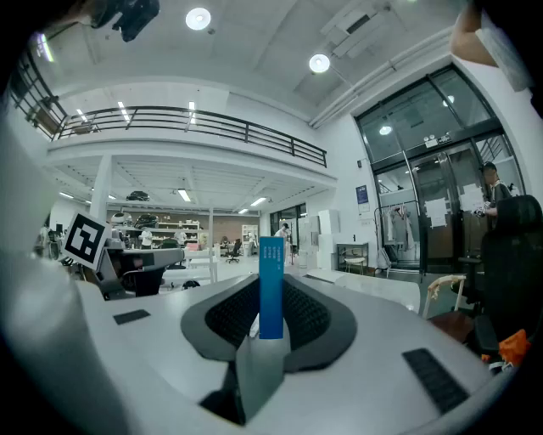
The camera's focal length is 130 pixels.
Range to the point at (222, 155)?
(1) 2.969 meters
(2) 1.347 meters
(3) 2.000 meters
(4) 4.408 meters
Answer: 3
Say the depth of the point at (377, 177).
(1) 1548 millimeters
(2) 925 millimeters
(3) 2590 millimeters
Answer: 3
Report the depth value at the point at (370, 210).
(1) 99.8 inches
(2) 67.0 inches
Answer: 1
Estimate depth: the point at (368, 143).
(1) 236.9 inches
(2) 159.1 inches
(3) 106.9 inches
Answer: 3
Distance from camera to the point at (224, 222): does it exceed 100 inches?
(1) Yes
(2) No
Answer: 1
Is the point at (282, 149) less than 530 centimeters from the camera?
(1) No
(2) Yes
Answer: 2
